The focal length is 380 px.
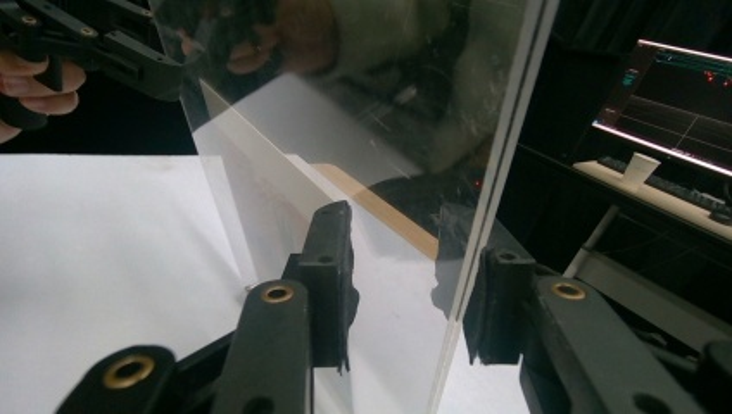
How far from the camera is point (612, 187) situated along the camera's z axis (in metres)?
1.055

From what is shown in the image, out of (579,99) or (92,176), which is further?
(579,99)

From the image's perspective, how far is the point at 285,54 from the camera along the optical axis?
0.115 m

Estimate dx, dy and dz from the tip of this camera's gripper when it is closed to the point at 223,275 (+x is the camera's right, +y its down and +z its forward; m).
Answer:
(-0.158, 0.066, 0.282)

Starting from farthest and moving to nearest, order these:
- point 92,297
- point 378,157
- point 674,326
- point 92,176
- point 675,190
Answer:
point 674,326 > point 675,190 > point 92,176 > point 92,297 > point 378,157

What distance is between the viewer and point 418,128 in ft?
0.255

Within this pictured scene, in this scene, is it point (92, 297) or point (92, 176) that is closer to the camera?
point (92, 297)

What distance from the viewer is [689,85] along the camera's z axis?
1323 mm

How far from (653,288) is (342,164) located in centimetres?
182.8

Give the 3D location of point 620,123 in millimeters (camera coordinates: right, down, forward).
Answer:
(1008, -329, 1470)

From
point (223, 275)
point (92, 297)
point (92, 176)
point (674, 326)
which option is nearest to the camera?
point (92, 297)

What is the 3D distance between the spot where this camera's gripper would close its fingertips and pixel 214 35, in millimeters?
129

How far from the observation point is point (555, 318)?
6.2 centimetres

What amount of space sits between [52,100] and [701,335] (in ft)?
6.385

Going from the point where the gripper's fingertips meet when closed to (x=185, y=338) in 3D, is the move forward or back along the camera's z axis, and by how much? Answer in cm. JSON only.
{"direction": "forward", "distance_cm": 20.3}

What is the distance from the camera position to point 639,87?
4.630ft

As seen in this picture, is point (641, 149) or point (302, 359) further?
point (641, 149)

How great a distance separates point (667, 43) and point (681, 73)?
0.119 meters

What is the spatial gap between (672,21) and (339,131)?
204.3 centimetres

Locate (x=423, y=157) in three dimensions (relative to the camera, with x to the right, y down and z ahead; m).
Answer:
(0.012, -0.010, 0.079)

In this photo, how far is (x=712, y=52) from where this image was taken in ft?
4.221

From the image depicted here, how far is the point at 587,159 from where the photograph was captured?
62.47 inches

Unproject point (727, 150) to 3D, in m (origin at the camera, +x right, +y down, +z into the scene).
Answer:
(1.266, -0.195, 1.304)

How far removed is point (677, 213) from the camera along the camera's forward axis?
1.046 meters

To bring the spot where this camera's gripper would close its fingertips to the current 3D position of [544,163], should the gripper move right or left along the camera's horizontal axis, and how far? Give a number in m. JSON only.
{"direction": "right", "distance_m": 0.523}

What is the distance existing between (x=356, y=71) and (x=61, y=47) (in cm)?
19.7

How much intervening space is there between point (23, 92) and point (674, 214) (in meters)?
1.317
